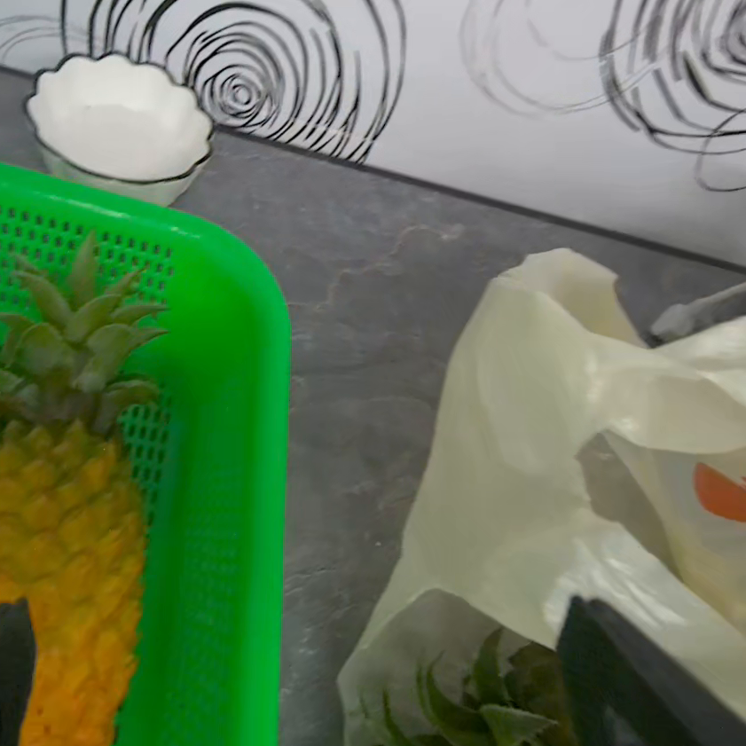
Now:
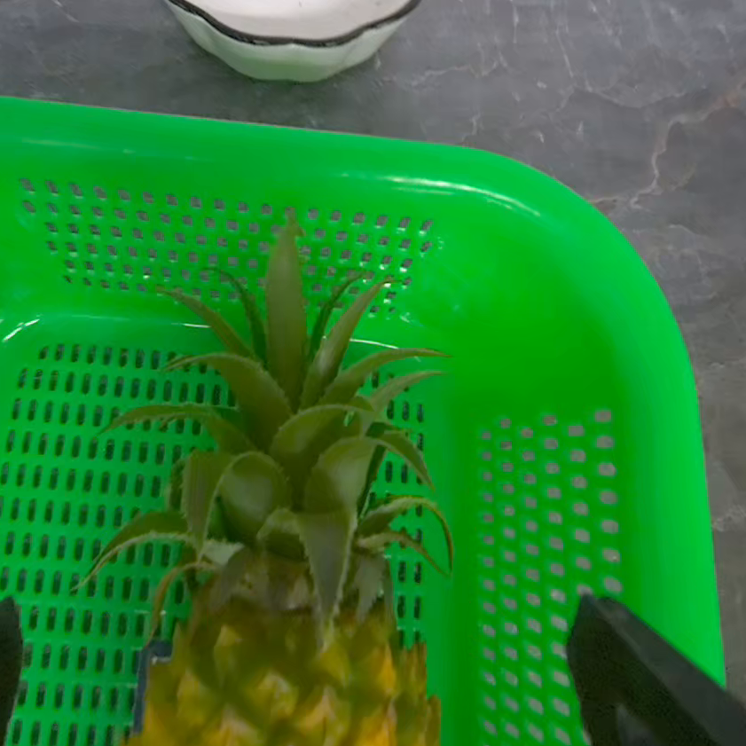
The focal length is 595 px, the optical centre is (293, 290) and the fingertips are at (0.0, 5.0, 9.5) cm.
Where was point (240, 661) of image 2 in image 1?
[22, 431]
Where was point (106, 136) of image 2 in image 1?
out of view
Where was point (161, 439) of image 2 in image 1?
out of view
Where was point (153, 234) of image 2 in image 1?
[7, 246]
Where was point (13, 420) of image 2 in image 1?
out of view
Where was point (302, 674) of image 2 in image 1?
[56, 424]
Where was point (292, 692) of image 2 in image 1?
[48, 428]
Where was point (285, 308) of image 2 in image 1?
[82, 280]
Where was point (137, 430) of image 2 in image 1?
out of view
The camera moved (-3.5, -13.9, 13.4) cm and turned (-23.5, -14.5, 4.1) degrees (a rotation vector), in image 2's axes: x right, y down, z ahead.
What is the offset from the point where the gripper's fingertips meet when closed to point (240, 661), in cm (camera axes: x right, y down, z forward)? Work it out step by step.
Match in image 1: (22, 431)
Lens distortion: small
Corrected for the turn = (22, 431) rotated by (23.5, 14.5, -4.1) degrees = (194, 193)
Shift in y = 193 - 661 = -468 px
Pixels from centre = 193 - 290 = -97 px
Depth = (focal length · move down - pixels from centre · move ahead) / shift = (595 · (-13.9) - (-97) · 13.4) / (-468) = (-8270.5 - (-1299.8)) / (-468) = -6970.7 / (-468) = 14.9 cm
Right of the camera ≈ -1.3 cm
Down from the camera ≈ 8.7 cm
From the fingertips = (right, down, depth) - fingertips = (-1.3, 8.7, 14.9) - (0.0, 5.0, 9.5) = (-1.3, 3.7, 5.4) cm
Is that point where the fingertips would close? no
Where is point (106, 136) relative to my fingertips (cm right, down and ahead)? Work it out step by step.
Match in image 1: out of view, so can't triangulate
Depth by eye ≈ 17.0 cm
Right of the camera ≈ -5.3 cm
Down from the camera ≈ -4.1 cm
From the fingertips = (right, down, depth) - fingertips = (-5.3, -4.1, 17.0) - (0.0, 5.0, 9.5) = (-5.3, -9.1, 7.5) cm
Is that point where the fingertips would close? no
